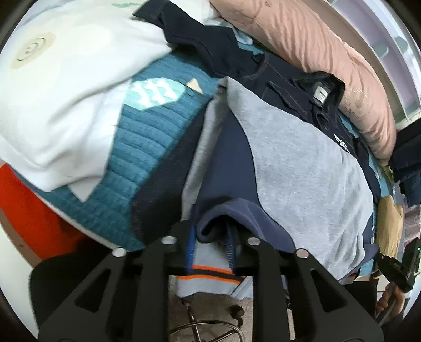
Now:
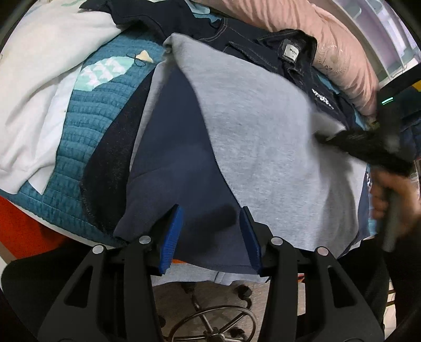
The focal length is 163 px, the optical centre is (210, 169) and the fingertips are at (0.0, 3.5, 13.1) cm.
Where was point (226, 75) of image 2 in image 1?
[272, 131]
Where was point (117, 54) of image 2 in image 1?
[167, 76]
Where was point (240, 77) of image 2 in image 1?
[282, 131]
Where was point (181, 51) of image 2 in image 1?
[237, 100]
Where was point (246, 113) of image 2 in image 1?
[286, 166]
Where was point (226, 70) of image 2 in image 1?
[272, 125]
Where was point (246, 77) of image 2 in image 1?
[286, 131]
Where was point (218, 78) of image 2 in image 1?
[266, 134]
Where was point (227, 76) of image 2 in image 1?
[273, 131]
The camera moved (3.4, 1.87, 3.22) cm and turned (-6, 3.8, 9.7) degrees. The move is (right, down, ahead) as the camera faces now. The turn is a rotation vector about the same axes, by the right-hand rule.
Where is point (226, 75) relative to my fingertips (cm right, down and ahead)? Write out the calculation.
In image 1: (272, 131)
Lens distortion: too large to triangulate
Depth ≈ 15.2 cm
Right of the camera ≈ 1.7 cm
Down from the camera ≈ -10.0 cm
Offset = (right, down, depth) - fingertips = (1.7, -10.0, 15.2) - (0.0, 3.5, 13.1) = (1.7, -13.5, 2.1) cm
Would the fingertips close on that exact spot? no
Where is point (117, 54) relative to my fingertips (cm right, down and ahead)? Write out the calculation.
In image 1: (167, 76)
Lens distortion: too large to triangulate
Depth ≈ 17.2 cm
Right of the camera ≈ -14.5 cm
Down from the camera ≈ -17.9 cm
Offset = (right, down, depth) - fingertips = (-14.5, -17.9, 17.2) - (0.0, 3.5, 13.1) = (-14.5, -21.4, 4.1) cm
Would the fingertips close on that exact spot? no
